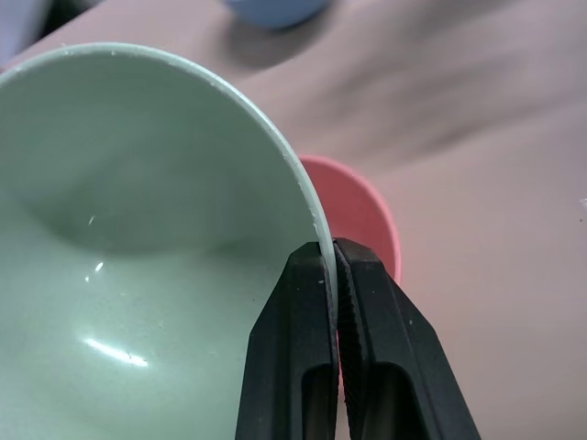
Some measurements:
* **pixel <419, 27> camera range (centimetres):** 28.4
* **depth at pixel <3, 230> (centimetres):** 12.6
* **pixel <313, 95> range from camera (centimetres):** 30.2
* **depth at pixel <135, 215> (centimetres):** 13.5
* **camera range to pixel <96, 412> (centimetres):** 12.9
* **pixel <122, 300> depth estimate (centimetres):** 13.8
